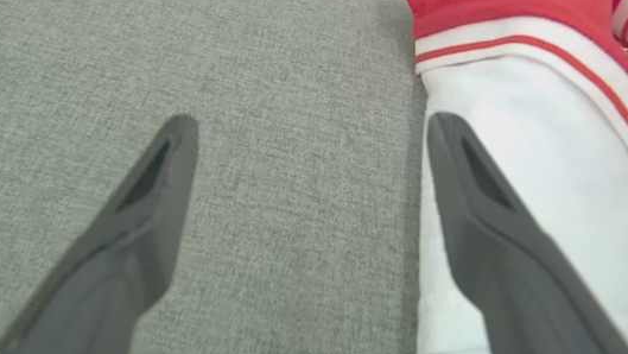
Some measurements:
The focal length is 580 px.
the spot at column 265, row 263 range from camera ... 17.2 centimetres
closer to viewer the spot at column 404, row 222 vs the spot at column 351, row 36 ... the spot at column 404, row 222
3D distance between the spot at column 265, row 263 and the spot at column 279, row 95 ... 6.4 centimetres
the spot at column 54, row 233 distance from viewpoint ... 16.1 centimetres
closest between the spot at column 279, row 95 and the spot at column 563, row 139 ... the spot at column 563, row 139
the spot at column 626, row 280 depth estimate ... 16.7 centimetres
